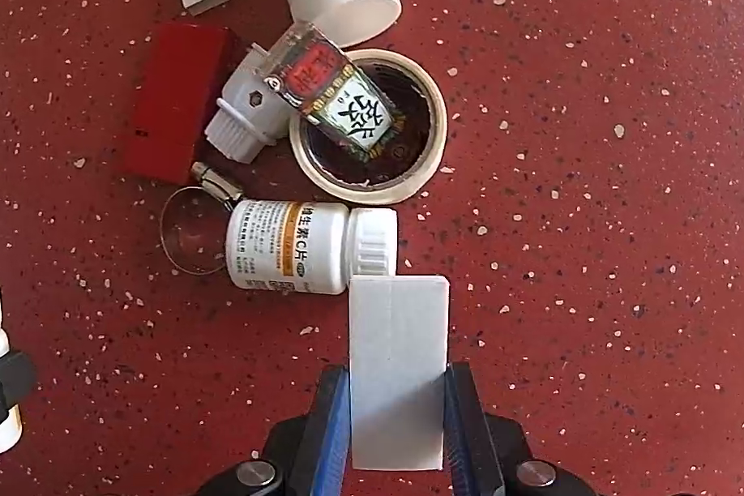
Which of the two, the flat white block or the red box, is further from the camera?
red box
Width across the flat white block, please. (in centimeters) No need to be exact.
2
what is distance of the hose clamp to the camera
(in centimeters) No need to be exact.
22
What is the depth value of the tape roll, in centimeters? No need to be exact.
20
